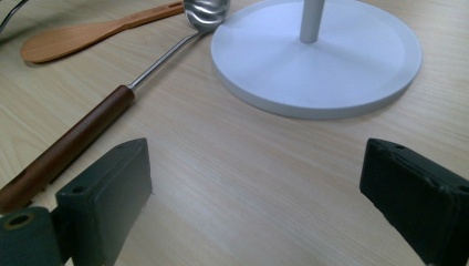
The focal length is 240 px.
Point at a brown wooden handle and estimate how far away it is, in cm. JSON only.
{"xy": [66, 146], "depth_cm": 18.2}
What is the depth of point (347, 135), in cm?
18.2
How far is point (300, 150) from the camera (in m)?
0.178
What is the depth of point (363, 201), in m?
0.151
